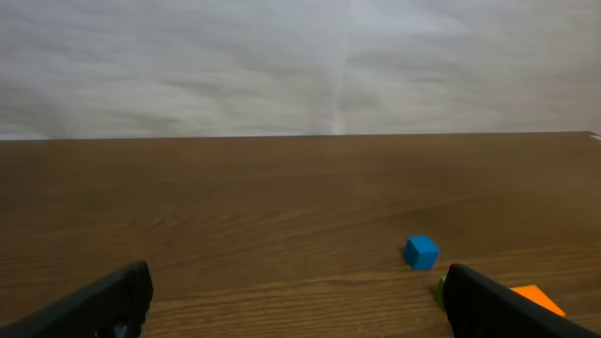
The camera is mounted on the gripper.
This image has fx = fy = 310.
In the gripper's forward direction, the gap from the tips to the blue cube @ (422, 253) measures 20 centimetres.
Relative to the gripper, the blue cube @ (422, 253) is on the right.
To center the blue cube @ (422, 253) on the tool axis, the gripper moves 13 centimetres right and 16 centimetres down.
